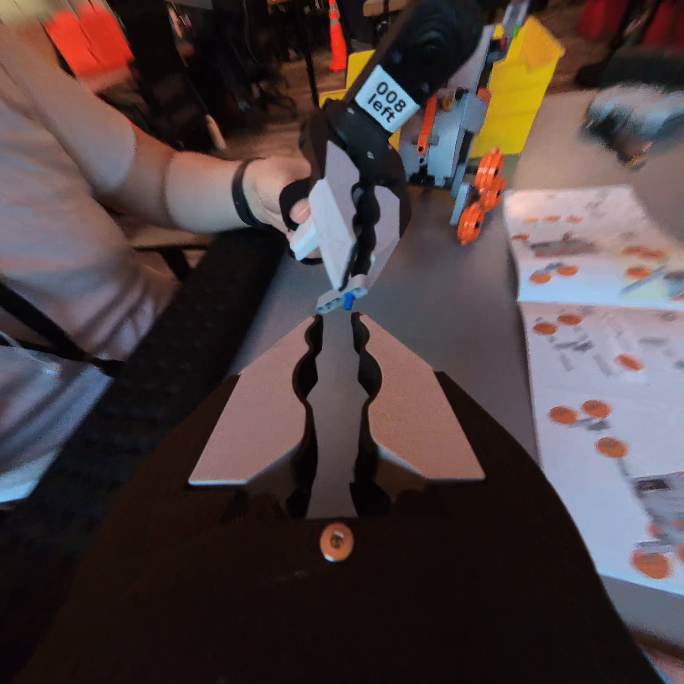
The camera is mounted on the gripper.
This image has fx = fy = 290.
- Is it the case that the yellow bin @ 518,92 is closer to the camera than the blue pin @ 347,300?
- Nope
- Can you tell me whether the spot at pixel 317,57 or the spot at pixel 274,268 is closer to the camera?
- The spot at pixel 274,268
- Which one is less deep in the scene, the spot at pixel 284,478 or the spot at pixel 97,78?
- The spot at pixel 284,478
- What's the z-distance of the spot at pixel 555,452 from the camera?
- Approximately 17.7cm
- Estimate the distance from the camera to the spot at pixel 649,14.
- Approximately 234.2cm
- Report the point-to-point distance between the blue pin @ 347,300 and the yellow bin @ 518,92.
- Approximately 39.7cm
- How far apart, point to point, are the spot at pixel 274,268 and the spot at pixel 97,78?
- Approximately 294.3cm
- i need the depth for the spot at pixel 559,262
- Approximately 25.0cm
